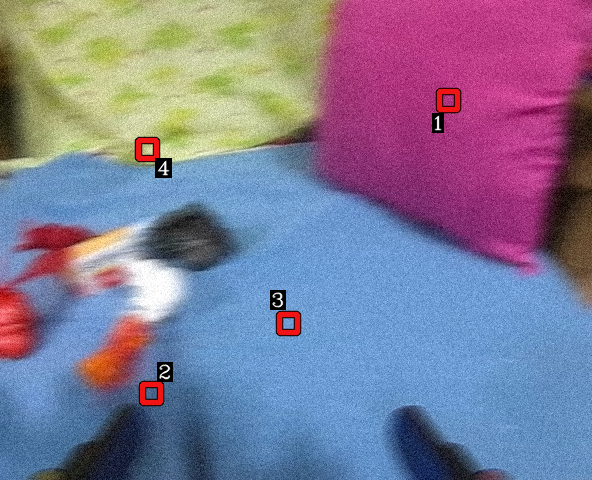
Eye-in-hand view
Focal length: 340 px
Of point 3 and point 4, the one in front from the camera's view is point 3.
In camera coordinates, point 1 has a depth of 0.305 m.
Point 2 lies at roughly 0.219 m from the camera.
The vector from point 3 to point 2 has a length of 0.128 m.
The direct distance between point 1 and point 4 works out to 0.725 m.
